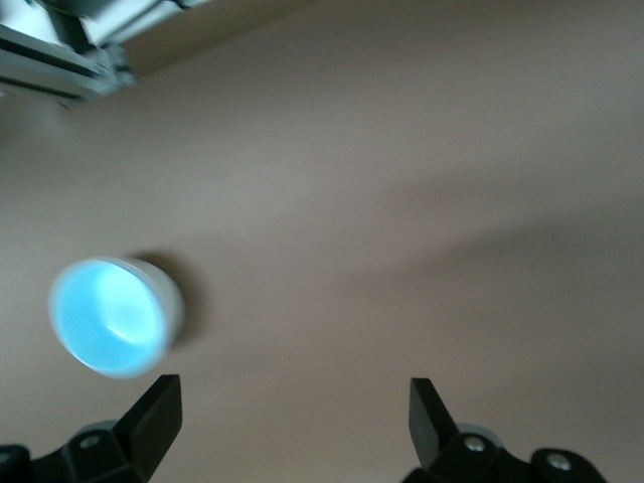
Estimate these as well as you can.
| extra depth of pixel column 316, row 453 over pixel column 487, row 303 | 6 centimeters |
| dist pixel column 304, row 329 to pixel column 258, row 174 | 17 centimeters |
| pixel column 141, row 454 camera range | 12 centimeters |
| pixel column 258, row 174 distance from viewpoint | 40 centimeters |
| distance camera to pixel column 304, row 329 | 42 centimeters |
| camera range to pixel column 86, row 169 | 43 centimeters |
